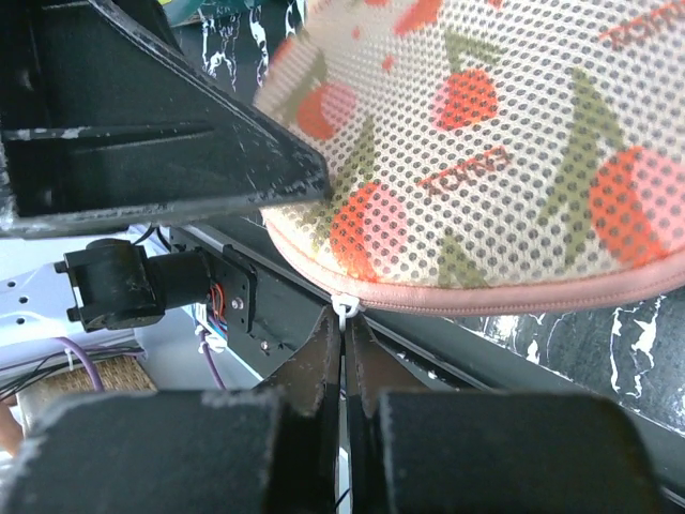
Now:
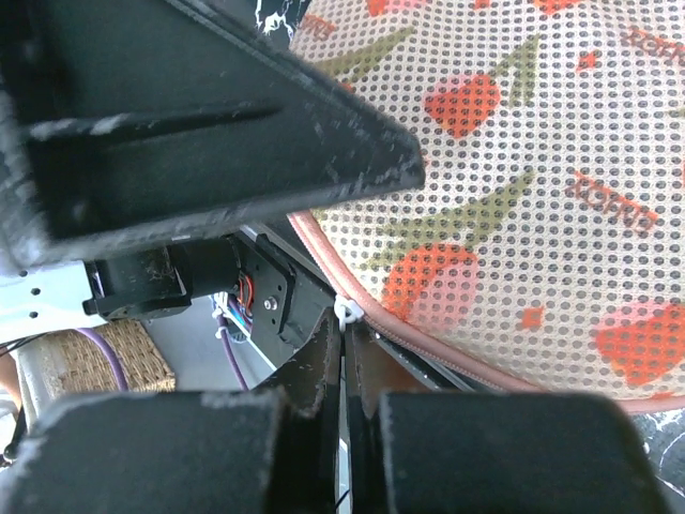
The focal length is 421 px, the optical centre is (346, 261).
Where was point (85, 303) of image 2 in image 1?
[69, 311]
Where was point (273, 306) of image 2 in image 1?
[240, 306]
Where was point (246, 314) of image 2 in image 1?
[221, 322]
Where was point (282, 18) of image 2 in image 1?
[222, 55]
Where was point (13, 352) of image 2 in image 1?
[15, 399]
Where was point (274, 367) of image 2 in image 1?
[249, 368]
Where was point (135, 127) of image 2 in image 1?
moved
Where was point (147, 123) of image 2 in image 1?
moved
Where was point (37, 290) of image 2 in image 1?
[25, 299]
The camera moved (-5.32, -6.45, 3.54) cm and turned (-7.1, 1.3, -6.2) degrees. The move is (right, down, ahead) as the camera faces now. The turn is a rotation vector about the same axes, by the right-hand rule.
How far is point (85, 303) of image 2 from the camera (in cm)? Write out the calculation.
Same point in image 1: (69, 311)
Lens distortion: small
Without the rotation = (69, 311) rotated by (7.1, -1.3, 6.2) degrees = (55, 228)
Shift in y = 228 - 303 = -75 px
Pixels from centre = 228 - 261 = -33 px
Depth = (focal length · move down - pixels from centre · move ahead) / shift = (421 · (-6.45) - (-33) · 3.54) / (-75) = (-2715.45 - (-116.82)) / (-75) = -2598.63 / (-75) = 34.6 cm
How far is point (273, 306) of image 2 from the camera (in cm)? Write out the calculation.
Same point in image 1: (240, 306)
Lens distortion: small
Without the rotation = (240, 306) rotated by (7.1, -1.3, 6.2) degrees = (229, 242)
Shift in y = 242 - 306 = -64 px
Pixels from centre = 242 - 261 = -19 px
Depth = (focal length · move down - pixels from centre · move ahead) / shift = (421 · (-6.45) - (-19) · 3.54) / (-64) = (-2715.45 - (-67.26)) / (-64) = -2648.19 / (-64) = 41.4 cm
